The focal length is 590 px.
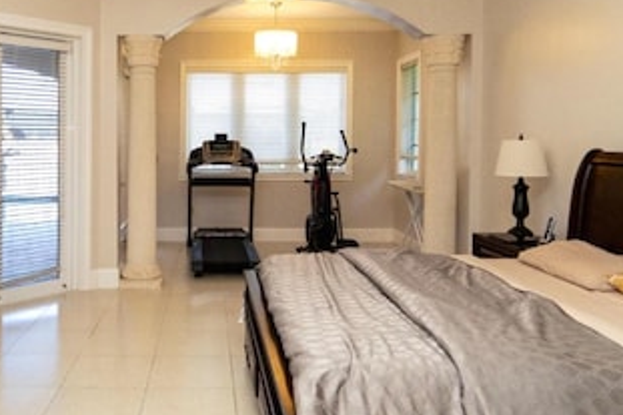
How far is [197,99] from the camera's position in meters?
7.78

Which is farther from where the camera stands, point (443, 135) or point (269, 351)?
point (443, 135)

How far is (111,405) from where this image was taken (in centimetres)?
303

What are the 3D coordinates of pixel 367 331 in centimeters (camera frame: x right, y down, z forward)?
(20, 43, 209)

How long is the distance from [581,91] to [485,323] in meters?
2.32

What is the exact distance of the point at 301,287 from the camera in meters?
2.81

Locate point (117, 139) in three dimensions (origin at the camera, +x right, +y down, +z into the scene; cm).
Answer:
(-176, -63, 527)

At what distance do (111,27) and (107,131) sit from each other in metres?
0.93

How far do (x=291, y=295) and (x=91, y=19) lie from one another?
3617 millimetres

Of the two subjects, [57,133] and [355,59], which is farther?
[355,59]

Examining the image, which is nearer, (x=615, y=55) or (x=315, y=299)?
(x=315, y=299)

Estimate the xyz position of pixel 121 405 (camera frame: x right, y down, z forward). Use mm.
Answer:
(-967, 997, 3034)

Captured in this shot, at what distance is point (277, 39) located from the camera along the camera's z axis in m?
6.48

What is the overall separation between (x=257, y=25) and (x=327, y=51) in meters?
0.99

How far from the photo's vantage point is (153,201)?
5.55 meters

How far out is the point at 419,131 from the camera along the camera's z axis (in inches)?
260

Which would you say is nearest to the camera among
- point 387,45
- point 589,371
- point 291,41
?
point 589,371

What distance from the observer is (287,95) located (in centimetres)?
785

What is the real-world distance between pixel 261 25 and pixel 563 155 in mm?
4649

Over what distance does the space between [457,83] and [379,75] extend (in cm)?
239

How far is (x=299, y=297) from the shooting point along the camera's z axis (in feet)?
8.59

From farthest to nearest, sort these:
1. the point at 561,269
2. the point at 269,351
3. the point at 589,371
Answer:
the point at 561,269 → the point at 269,351 → the point at 589,371

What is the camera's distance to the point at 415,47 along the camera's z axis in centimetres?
711
